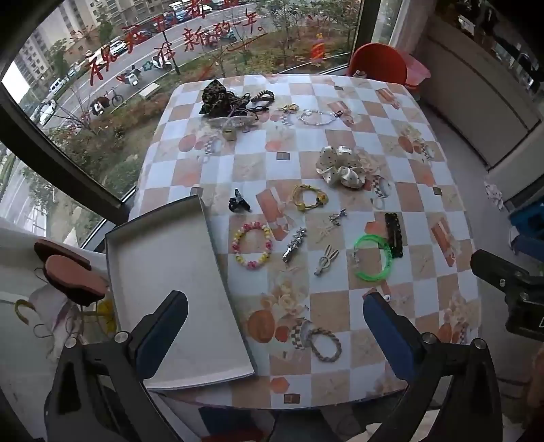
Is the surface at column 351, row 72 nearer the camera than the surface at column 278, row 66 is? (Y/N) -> Y.
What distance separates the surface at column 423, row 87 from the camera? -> 105.3 cm.
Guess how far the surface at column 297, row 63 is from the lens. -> The camera is 145.2 cm from the surface at column 297, row 63.
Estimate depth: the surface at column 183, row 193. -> Close to 36.6 cm.
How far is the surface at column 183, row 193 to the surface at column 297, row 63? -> Looks like 186.4 cm.
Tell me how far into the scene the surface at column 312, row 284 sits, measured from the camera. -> Its depth is about 31.5 cm.
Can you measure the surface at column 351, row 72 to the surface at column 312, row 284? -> Roughly 115.0 cm in a straight line.
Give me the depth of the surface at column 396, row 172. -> It's 37.4 cm away.
